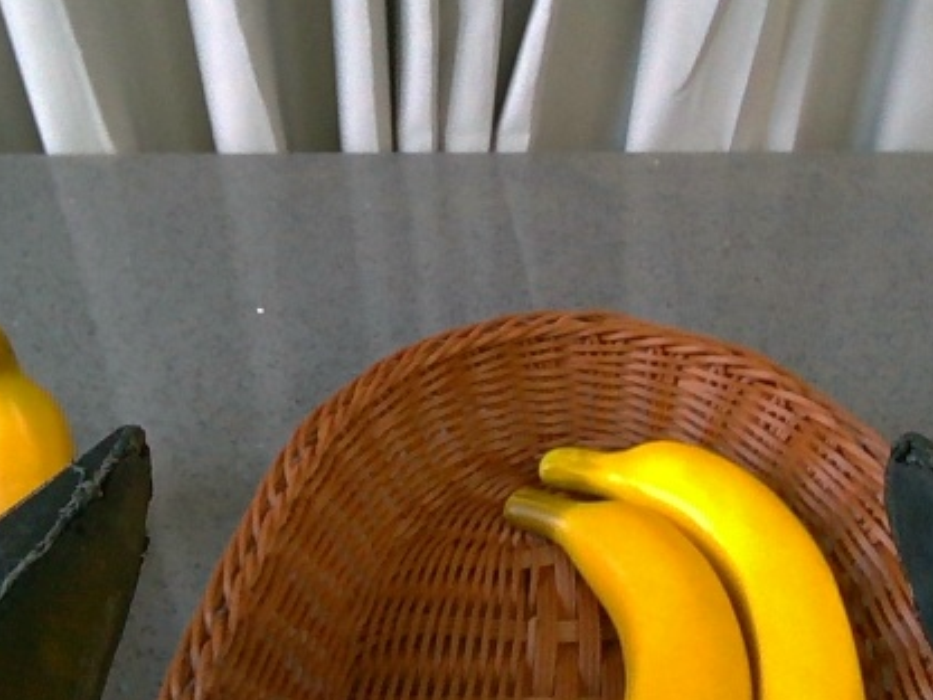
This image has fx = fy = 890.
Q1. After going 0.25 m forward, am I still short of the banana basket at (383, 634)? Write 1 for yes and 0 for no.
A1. 0

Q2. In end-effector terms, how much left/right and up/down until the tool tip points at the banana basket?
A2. Roughly 0.031 m to the left and 0.215 m down.

